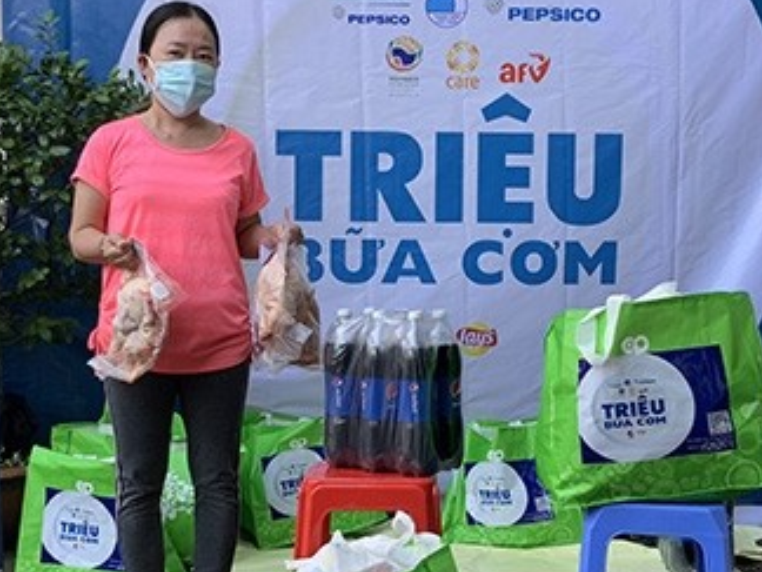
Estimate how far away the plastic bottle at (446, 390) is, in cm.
319.5
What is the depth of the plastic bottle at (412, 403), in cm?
313.3
